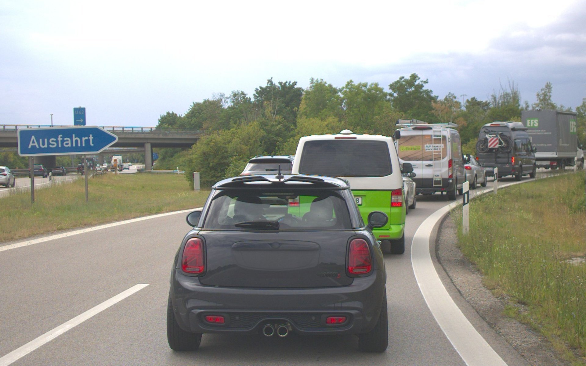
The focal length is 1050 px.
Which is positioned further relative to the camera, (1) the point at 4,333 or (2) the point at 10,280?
(2) the point at 10,280

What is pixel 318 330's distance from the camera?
7.76 meters

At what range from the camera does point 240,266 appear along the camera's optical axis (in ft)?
25.8

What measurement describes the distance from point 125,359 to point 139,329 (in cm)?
147

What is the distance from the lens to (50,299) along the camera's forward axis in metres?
11.6

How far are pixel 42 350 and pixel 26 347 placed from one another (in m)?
0.19

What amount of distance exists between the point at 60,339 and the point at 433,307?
401 centimetres

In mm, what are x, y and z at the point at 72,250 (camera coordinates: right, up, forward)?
(-3612, -1173, 17279)

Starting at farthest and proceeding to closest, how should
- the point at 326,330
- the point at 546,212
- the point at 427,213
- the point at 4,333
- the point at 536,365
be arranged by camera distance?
the point at 546,212 > the point at 427,213 > the point at 4,333 > the point at 536,365 > the point at 326,330

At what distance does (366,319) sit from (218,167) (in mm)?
61752

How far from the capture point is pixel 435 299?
11619 mm

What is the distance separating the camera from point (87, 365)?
7.89 m

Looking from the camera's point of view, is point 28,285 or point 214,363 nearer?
point 214,363

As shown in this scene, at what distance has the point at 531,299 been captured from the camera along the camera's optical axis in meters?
11.7

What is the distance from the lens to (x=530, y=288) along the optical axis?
39.5ft

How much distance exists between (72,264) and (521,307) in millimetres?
6912

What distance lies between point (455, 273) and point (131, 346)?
7.25m

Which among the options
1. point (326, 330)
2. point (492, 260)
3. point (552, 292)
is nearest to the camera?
point (326, 330)

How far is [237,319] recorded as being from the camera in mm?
7760

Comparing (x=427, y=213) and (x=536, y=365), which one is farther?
(x=427, y=213)

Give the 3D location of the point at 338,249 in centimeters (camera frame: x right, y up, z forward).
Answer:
(36, -53, 794)

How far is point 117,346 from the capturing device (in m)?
8.73

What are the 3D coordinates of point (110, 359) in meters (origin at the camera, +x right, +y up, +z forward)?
(-1.40, -1.39, 8.12)
